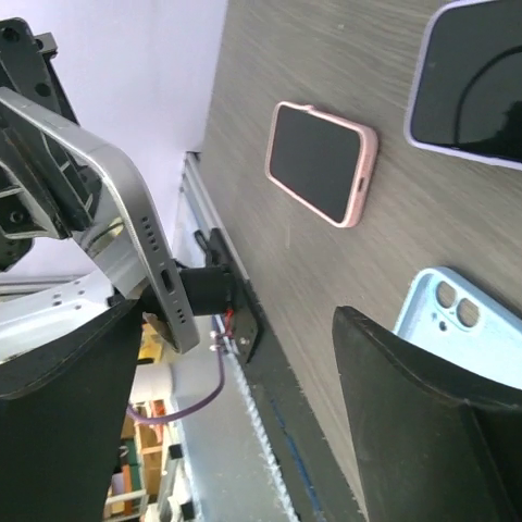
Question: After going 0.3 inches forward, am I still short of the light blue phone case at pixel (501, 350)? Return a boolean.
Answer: True

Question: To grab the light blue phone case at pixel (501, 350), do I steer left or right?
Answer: I'm going with right.

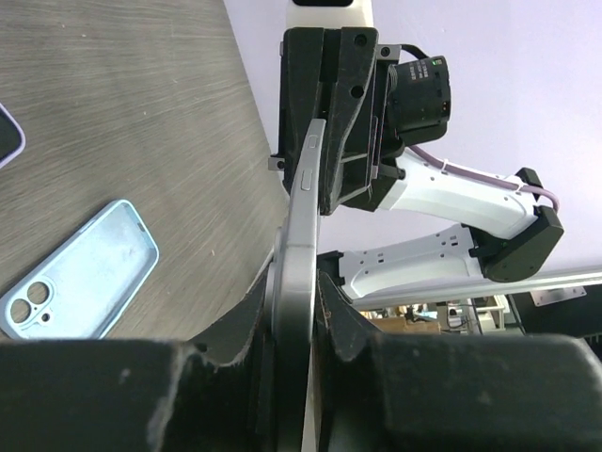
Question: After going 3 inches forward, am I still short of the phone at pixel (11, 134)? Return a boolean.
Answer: True

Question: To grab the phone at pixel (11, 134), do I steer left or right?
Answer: I'm going with left.

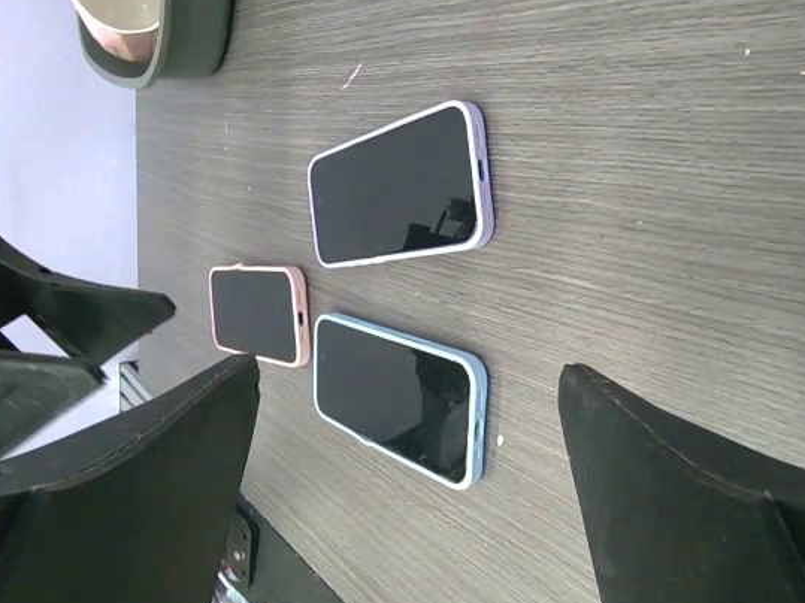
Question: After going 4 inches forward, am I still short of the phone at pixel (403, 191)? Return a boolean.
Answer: True

